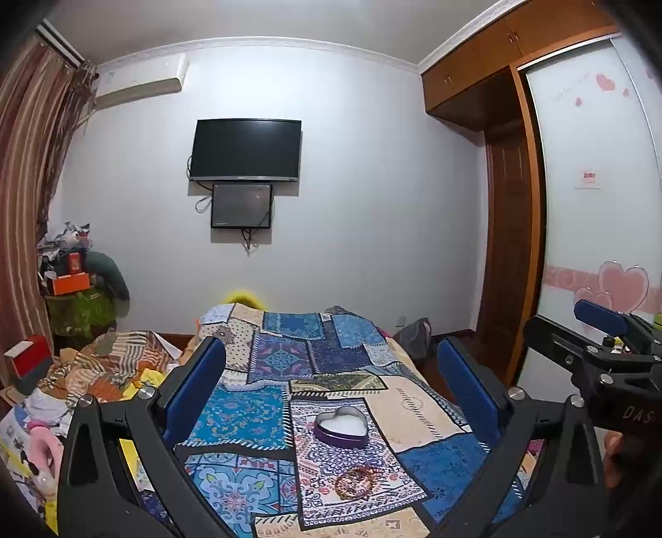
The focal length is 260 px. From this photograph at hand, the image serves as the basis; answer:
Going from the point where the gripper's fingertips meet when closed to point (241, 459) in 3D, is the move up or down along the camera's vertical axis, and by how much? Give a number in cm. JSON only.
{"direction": "down", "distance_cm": 27.0}

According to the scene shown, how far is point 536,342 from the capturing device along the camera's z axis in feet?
0.320

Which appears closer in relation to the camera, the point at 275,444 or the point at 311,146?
the point at 275,444

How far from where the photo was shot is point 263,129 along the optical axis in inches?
57.03

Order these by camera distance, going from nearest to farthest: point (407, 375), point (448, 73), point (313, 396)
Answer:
1. point (313, 396)
2. point (407, 375)
3. point (448, 73)

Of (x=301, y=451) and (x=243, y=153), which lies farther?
(x=243, y=153)

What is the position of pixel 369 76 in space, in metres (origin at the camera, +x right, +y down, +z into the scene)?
(0.309, -1.548, 1.630)

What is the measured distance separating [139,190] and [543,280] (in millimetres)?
2523

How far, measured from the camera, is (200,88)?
1339 millimetres

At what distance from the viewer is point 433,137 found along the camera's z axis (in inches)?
72.30

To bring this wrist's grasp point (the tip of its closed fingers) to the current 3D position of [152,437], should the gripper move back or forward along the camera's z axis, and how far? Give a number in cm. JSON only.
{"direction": "back", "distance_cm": 8.5}

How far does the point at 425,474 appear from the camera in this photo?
0.265m

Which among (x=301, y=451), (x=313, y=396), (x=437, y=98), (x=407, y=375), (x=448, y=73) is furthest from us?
(x=437, y=98)

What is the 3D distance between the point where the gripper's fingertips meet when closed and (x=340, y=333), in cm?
89.5

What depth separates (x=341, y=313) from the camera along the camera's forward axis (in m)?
1.108

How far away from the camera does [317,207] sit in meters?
1.685

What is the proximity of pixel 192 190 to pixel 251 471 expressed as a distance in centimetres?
165.0

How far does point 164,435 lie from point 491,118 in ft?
8.009

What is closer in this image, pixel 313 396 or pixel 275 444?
pixel 275 444

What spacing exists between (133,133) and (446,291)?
9.424 ft

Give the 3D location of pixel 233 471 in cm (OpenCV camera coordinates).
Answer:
(-15.0, 31.1, 27.1)

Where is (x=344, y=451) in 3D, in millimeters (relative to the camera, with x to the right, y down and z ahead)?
(22, 318, 352)

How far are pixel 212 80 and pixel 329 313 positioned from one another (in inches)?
71.70

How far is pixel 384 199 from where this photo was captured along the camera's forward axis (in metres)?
1.799

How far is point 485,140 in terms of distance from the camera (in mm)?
1871

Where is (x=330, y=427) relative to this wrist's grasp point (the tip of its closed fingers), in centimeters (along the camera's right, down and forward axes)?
(-0.2, 25.2, 25.7)

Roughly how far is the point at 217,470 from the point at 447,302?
219.0cm
